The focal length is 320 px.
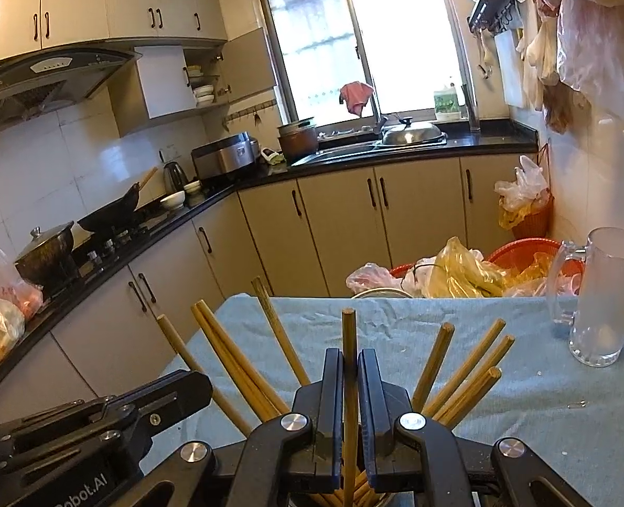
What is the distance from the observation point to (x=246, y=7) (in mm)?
1613

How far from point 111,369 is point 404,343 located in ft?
3.277

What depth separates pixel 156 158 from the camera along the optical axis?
68.43 inches

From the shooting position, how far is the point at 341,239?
1.544 m

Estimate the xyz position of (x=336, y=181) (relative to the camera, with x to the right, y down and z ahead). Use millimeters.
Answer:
(107, -320, 1407)

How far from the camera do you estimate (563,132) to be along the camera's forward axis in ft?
2.116

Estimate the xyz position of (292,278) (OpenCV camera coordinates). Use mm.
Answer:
(-109, 135, 1777)

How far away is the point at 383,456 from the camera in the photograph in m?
0.066

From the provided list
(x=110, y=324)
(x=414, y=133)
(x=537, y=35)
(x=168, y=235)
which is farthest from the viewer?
(x=414, y=133)

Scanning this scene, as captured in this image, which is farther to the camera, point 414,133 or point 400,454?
point 414,133

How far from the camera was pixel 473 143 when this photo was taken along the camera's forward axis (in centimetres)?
115.2

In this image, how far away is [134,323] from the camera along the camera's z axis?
1.021m

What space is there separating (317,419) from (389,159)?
1.310 meters

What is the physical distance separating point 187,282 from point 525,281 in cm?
122.1

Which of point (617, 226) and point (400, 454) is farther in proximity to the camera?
point (617, 226)

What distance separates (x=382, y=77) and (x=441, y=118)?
0.428m

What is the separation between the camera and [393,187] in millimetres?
1325
